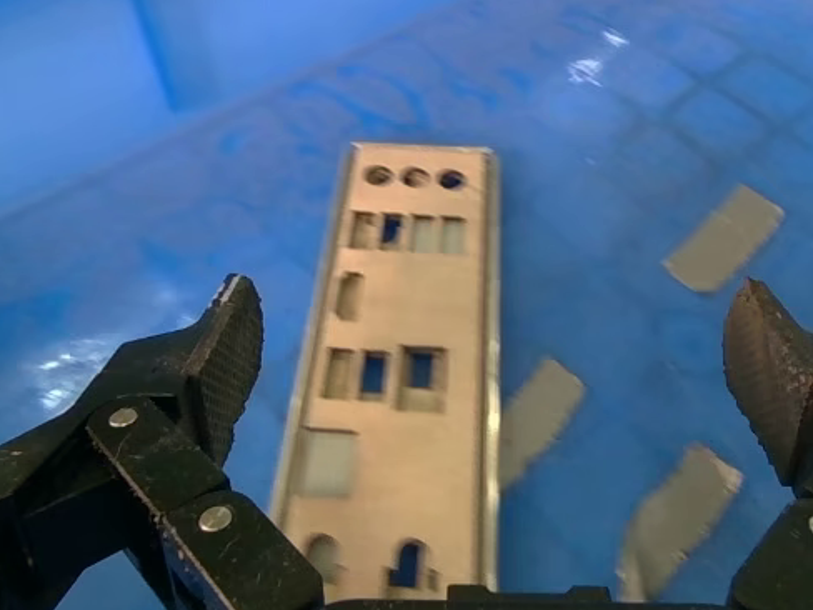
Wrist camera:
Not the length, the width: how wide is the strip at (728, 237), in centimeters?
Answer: 1.7cm
